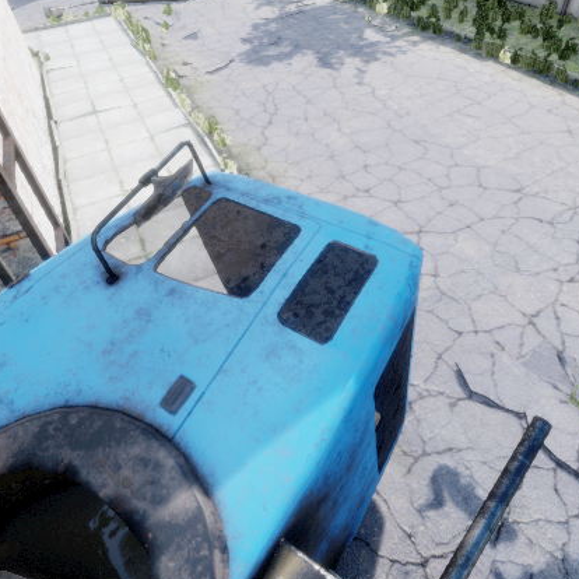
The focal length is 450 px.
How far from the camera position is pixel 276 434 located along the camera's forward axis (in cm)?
219

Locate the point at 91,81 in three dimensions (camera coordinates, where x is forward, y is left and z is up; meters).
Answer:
(12.62, 5.94, 6.25)

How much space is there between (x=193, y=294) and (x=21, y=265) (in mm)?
4535

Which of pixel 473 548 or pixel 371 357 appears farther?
pixel 473 548

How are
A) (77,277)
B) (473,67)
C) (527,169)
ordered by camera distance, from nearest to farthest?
1. (77,277)
2. (527,169)
3. (473,67)

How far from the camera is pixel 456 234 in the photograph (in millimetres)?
7385

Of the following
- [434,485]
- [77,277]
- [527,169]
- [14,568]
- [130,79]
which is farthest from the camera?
[130,79]

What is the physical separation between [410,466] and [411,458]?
3.6 inches

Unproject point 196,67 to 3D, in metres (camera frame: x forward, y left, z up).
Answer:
(12.74, 2.83, 6.74)

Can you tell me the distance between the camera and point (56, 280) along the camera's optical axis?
115 inches

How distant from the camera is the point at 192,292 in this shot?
2685mm

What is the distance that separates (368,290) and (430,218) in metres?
5.67

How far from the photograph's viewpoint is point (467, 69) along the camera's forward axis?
11.5 metres

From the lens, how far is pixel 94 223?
8.21m

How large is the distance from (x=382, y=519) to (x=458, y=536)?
71 cm

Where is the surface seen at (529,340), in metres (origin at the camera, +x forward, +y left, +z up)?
(6.02, -3.13, -0.62)

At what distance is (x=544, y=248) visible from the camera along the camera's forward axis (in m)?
7.05

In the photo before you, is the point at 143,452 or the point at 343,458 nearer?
the point at 143,452

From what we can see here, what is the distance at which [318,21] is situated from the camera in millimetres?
14846

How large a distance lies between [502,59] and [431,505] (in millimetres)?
11472

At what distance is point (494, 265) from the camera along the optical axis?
22.6ft

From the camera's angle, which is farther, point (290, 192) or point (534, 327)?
point (534, 327)

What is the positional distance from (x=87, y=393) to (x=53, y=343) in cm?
44
